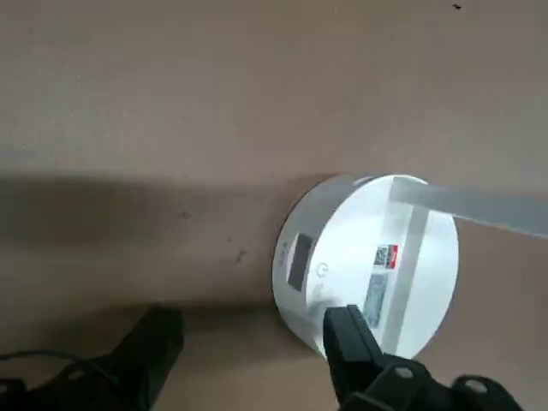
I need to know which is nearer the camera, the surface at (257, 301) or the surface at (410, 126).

The surface at (257, 301).

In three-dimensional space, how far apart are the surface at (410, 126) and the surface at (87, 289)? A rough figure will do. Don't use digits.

Twenty-two centimetres.

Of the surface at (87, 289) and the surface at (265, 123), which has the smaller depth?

The surface at (87, 289).

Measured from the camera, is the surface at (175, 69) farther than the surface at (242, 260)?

No.

